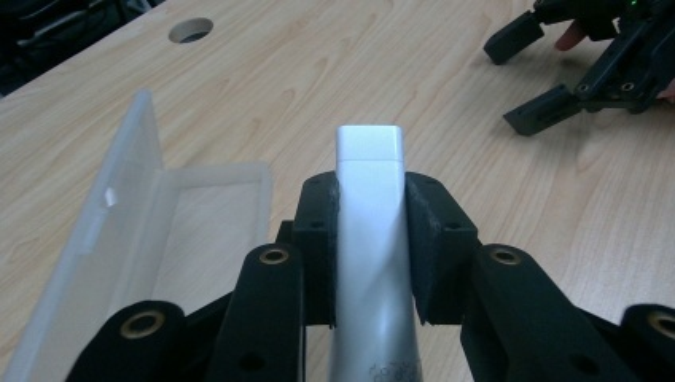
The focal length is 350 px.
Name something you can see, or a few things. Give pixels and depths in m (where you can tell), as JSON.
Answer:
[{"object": "slim silver-white bar", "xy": [366, 231], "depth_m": 0.093}, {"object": "clear plastic case", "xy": [150, 231]}]

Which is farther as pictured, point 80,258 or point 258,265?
point 80,258

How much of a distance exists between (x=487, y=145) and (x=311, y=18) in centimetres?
23.2

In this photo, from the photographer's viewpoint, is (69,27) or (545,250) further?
(69,27)

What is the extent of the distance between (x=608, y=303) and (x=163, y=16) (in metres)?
0.480

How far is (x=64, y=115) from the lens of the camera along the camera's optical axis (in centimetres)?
31.0

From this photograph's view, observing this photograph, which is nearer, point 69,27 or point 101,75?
point 101,75

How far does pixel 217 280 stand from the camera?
20.4 centimetres

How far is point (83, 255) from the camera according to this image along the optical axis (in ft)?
0.416

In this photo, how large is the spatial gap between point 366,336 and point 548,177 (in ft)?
0.636

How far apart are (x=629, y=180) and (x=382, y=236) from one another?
210 millimetres

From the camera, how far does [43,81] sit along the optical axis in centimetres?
34.4

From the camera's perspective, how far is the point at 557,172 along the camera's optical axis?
0.731ft

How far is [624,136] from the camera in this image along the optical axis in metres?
0.234

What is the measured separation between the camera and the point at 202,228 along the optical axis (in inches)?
8.90

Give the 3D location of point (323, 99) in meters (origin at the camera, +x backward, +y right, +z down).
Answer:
(-0.285, -0.011, -0.076)

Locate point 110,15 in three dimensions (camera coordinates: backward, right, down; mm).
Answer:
(-1547, -1026, -797)

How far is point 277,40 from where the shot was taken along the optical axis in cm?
34.1
